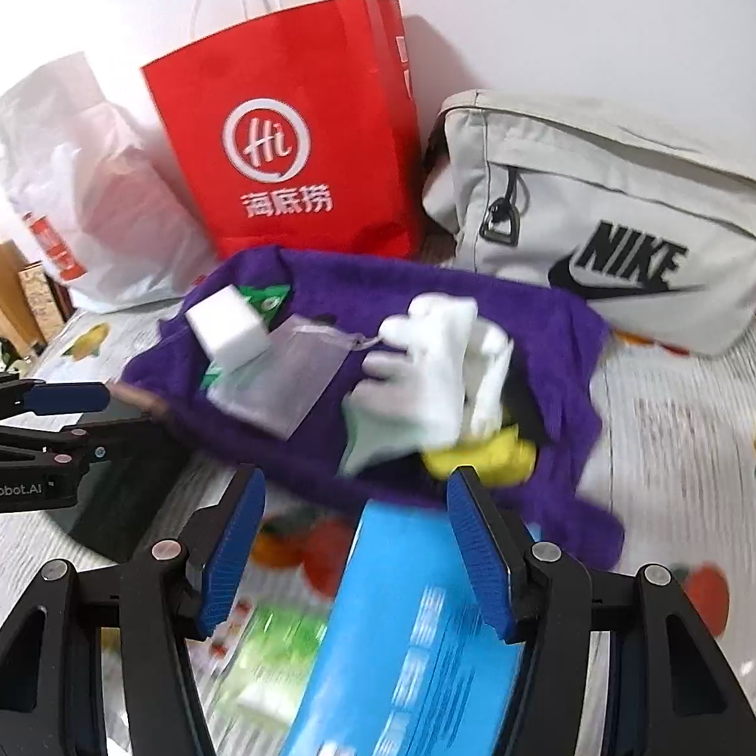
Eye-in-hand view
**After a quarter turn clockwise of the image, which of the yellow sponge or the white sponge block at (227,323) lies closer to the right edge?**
The white sponge block

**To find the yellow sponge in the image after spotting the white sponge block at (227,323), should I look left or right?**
Right

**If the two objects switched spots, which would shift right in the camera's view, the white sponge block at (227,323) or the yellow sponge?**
The white sponge block

